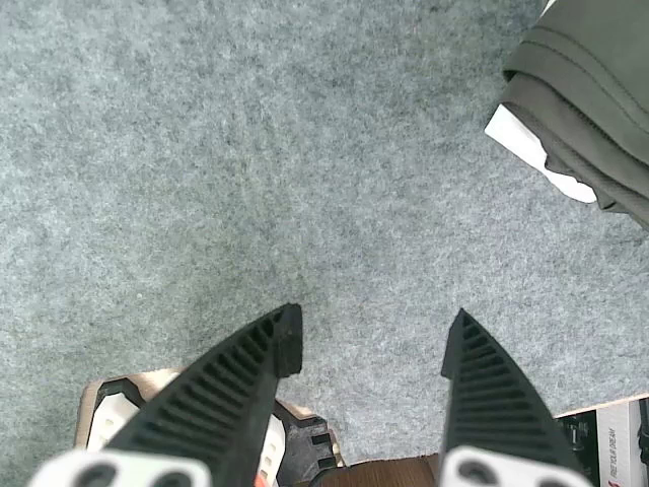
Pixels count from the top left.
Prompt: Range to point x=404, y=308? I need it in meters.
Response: approx. 0.245 m

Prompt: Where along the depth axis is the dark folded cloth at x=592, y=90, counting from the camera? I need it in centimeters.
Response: approx. 17.5 cm

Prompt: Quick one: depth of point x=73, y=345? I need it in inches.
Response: approx. 9.3 in

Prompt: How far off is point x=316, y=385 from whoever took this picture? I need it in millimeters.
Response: approx. 253 mm

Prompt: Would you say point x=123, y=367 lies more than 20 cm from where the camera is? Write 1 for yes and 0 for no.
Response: 1

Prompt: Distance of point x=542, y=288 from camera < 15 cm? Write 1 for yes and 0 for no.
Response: 0

